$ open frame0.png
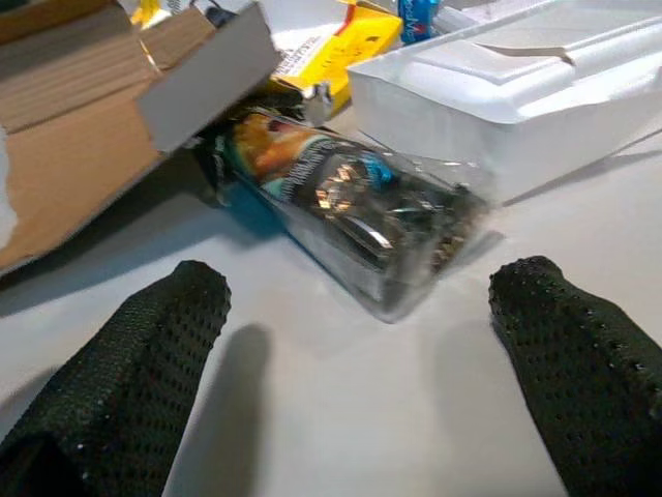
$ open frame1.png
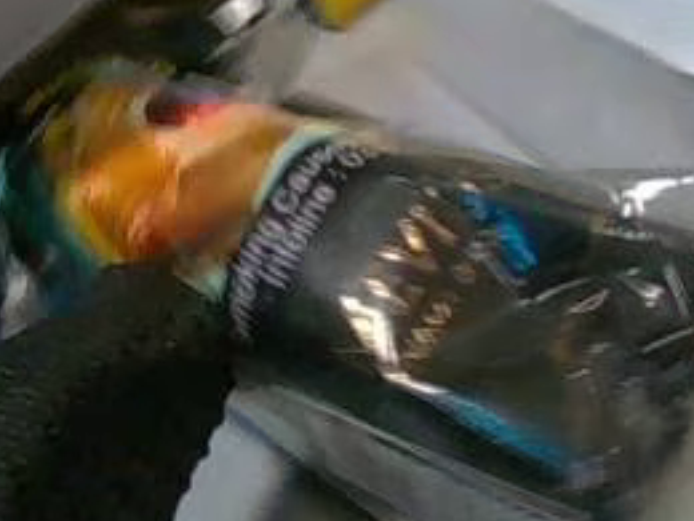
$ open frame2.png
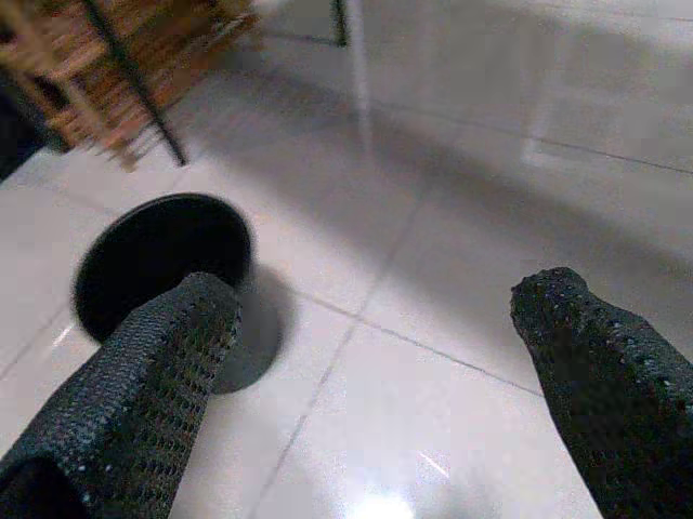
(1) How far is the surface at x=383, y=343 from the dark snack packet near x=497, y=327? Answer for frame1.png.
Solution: 1 cm.
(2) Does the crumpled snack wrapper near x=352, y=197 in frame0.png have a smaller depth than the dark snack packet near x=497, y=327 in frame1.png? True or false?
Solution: False.
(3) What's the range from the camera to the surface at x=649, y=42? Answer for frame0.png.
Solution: 16 cm.
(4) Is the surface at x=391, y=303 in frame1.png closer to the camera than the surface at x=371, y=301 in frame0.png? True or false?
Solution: True.
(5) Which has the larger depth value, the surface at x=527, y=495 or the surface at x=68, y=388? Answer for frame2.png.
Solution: The surface at x=527, y=495.
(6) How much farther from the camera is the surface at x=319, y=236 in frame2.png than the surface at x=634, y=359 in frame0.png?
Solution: 80 cm.
